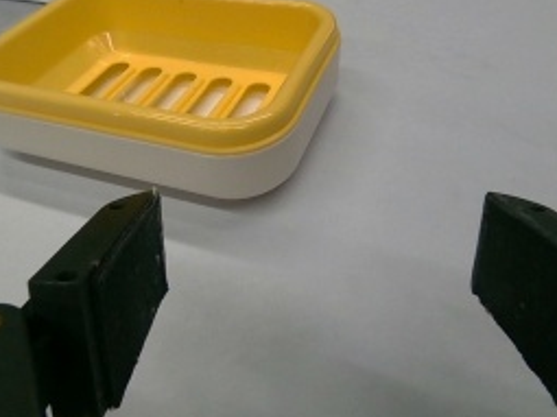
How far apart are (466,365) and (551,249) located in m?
0.059

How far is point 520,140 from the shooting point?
18.4cm

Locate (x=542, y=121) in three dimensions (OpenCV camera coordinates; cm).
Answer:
(10.7, -3.5, 19.1)

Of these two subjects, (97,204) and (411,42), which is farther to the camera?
(411,42)

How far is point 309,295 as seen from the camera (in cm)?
14.1

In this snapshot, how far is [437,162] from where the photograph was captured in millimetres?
177

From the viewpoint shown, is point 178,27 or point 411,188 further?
point 178,27

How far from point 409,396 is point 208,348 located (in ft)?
0.177

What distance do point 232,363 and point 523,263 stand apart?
78 millimetres

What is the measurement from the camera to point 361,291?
14.0 cm

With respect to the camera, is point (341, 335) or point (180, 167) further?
point (180, 167)

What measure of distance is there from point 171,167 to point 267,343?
0.064 m

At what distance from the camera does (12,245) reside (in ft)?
0.525

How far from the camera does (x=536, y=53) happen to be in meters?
0.227

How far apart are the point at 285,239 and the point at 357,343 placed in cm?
4.2

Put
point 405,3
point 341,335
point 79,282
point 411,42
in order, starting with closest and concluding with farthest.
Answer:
1. point 79,282
2. point 341,335
3. point 411,42
4. point 405,3

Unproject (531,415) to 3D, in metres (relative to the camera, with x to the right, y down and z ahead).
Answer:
(0.061, 0.050, 0.114)

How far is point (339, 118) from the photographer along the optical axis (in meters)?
0.198

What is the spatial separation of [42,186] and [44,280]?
0.420ft

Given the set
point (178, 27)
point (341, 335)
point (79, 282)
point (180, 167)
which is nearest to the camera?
point (79, 282)

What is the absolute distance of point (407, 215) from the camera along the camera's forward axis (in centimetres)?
16.0

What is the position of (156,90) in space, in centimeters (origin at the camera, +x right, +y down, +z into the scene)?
(-5.3, -5.1, 20.4)

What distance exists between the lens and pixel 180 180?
0.158 metres
